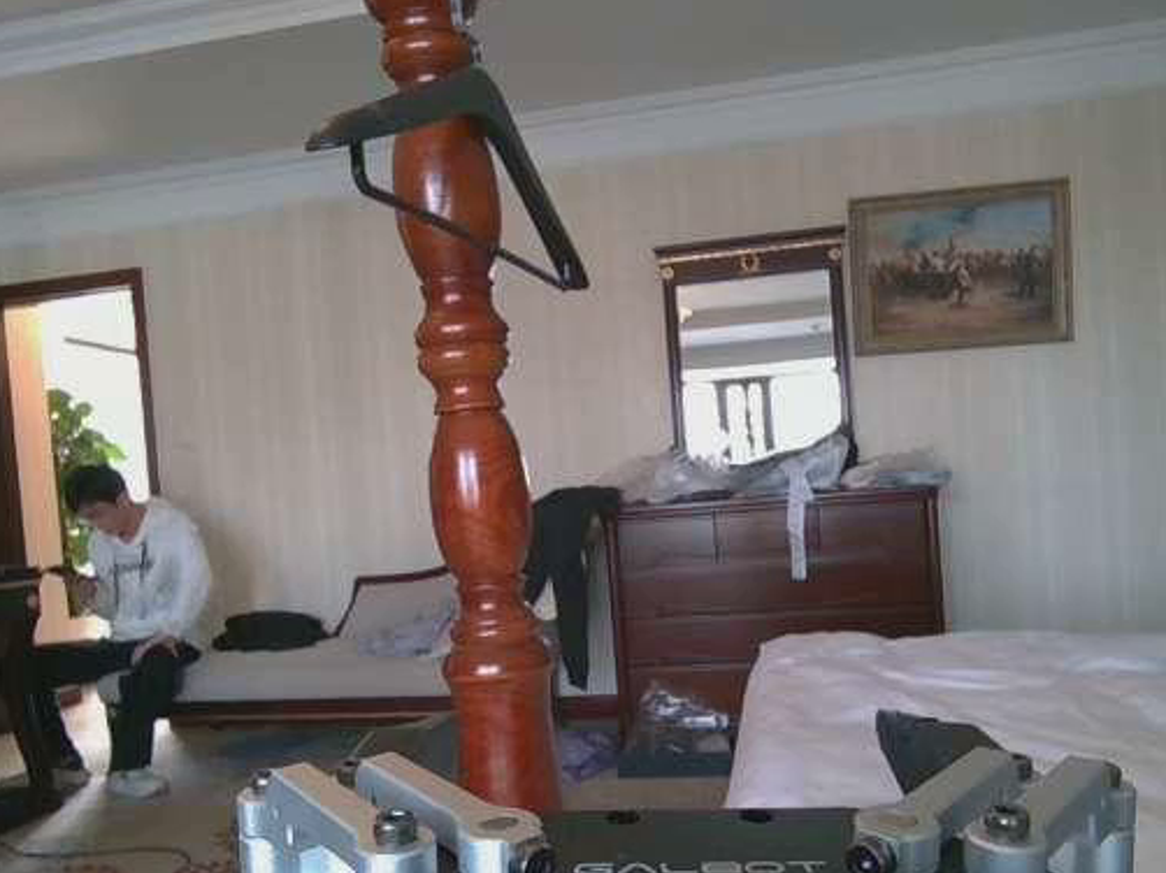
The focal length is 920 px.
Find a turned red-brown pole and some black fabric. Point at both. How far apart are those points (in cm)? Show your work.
Turned red-brown pole: at (495, 669), depth ~ 71.8 cm
Black fabric: at (270, 630), depth ~ 384.7 cm
Offset in the image plane ~ 142.3 cm
Depth offset = 384.7 - 71.8 = 312.9 cm
Total distance = sqrt(offset in the image plane**2 + depth offset**2) = sqrt(142.3**2 + 312.9**2) = 343.7 cm
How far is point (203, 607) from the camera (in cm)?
346.7
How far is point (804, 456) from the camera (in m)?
3.246
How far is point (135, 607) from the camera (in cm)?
341.1
